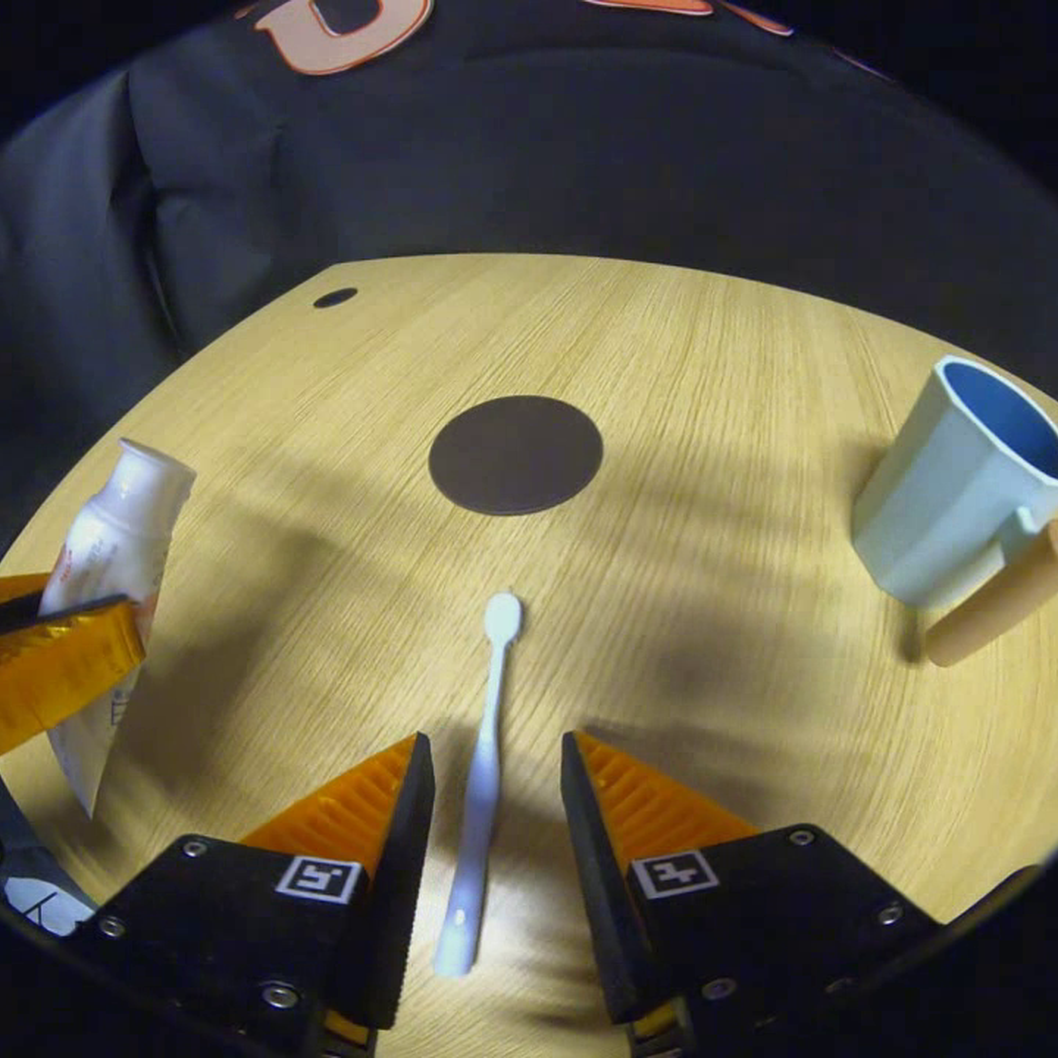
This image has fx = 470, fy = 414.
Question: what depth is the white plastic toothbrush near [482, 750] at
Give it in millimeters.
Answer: 152 mm

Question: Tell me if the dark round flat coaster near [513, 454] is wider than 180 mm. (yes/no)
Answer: no

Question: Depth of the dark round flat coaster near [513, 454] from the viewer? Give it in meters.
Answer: 0.242 m

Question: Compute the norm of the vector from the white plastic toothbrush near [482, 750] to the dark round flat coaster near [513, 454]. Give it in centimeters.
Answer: 16.3 cm

